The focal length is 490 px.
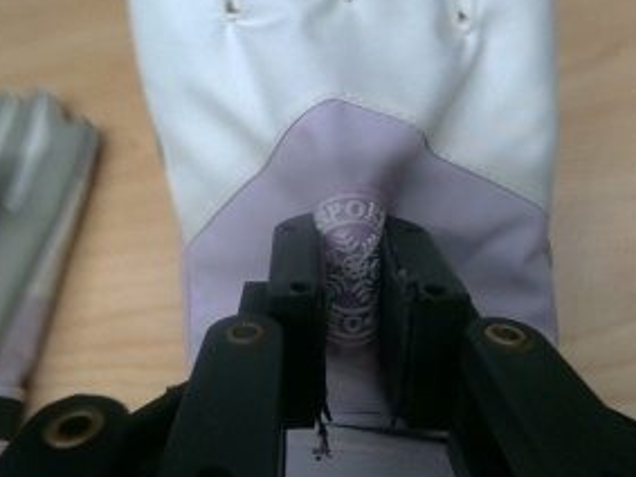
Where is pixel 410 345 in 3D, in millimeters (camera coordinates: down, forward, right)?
(16, 76, 14)

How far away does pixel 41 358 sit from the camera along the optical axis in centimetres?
21.3

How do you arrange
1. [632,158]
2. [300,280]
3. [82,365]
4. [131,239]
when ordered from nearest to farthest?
[300,280], [632,158], [82,365], [131,239]

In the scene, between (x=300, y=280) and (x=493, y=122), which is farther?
(x=493, y=122)

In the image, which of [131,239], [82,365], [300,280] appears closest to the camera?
[300,280]

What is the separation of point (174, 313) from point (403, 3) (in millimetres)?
153

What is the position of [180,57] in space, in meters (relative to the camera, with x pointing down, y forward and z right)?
(-0.042, 0.113, -0.032)

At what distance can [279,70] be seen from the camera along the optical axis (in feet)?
0.33

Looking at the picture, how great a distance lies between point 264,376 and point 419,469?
38mm

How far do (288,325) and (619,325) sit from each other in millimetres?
134

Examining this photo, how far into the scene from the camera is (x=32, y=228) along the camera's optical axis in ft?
0.72

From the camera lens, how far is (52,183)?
231 millimetres

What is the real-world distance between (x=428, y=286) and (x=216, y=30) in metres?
0.08

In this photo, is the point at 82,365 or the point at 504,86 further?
the point at 82,365

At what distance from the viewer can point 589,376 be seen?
15.7cm

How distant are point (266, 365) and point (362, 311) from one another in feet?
0.11

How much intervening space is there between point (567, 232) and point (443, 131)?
9.8 cm

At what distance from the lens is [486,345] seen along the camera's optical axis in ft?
0.22

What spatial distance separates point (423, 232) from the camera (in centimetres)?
9.7

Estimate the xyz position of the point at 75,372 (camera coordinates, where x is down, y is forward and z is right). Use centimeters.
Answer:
(5.8, 20.6, -10.5)

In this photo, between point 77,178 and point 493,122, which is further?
point 77,178

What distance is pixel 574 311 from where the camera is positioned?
167 mm

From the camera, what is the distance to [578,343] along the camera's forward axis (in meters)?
0.16
